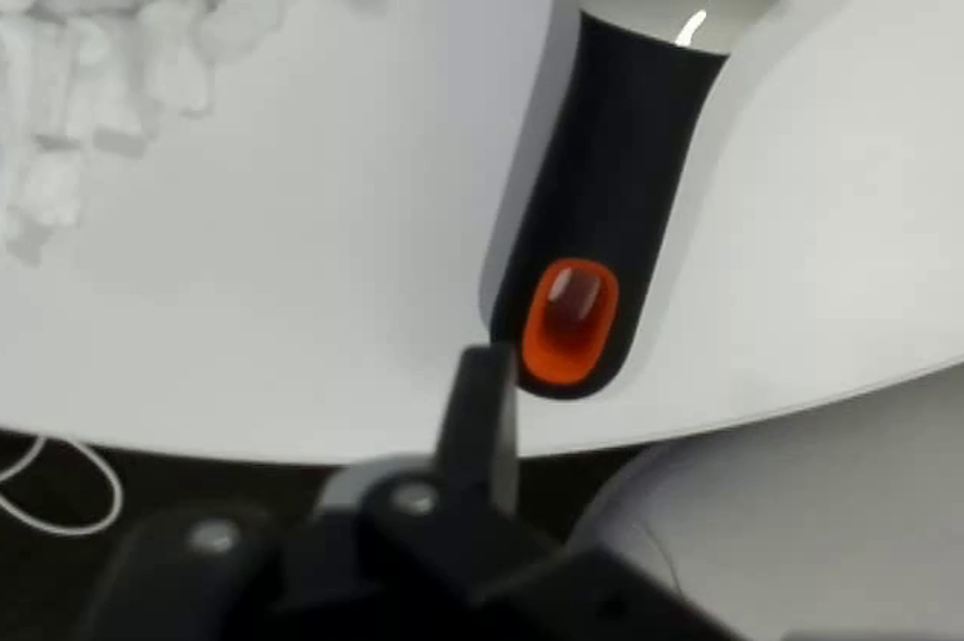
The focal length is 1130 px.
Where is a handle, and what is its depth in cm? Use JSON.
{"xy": [639, 83], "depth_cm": 26.1}
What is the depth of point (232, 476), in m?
1.184
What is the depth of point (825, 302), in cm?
33.6
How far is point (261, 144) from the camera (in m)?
0.302
